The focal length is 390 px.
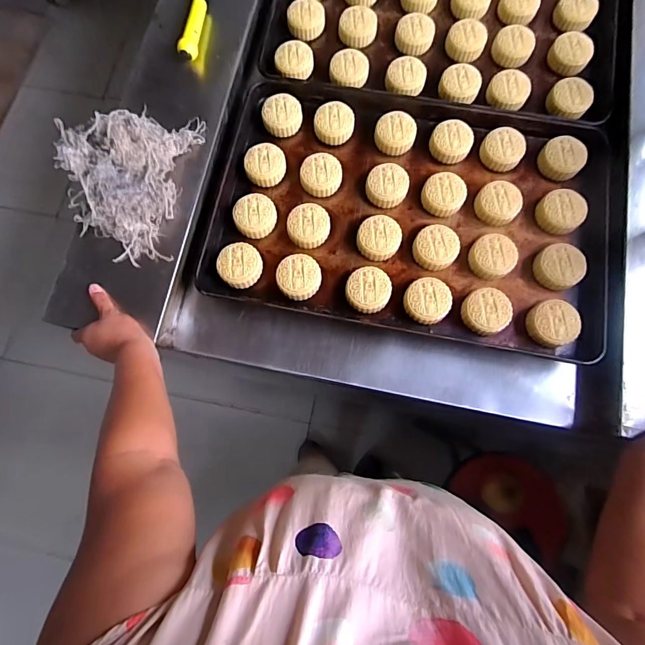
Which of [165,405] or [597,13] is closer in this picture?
[165,405]

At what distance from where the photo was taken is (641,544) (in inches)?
15.74

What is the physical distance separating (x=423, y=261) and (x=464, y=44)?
0.41 m

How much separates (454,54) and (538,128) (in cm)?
20.8

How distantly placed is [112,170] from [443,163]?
1.708 feet

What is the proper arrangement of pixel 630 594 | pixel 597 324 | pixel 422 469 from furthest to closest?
pixel 422 469
pixel 597 324
pixel 630 594

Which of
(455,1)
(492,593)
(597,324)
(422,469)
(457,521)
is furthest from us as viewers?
(422,469)

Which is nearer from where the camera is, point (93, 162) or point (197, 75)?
point (93, 162)

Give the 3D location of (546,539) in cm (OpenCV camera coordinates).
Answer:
(52.9, 51.2, 91.4)

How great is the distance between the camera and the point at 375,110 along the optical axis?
0.65m

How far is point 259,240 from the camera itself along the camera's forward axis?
0.62 metres

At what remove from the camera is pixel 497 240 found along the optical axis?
584mm

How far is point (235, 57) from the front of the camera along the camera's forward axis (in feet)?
2.20

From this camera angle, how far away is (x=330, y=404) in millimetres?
1419

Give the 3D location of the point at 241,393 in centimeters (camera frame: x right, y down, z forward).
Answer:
(-29.0, 25.4, 138.7)

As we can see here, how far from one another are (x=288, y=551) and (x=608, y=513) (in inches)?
16.10

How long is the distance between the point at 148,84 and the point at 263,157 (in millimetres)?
256

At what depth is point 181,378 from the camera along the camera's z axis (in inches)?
52.18

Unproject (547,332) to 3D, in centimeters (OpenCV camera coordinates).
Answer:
(31.8, 1.5, 54.7)

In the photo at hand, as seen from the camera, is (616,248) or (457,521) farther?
(616,248)

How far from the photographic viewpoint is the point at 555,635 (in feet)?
0.80

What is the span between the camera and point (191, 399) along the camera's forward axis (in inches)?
52.60

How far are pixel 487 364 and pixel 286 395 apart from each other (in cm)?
92.7
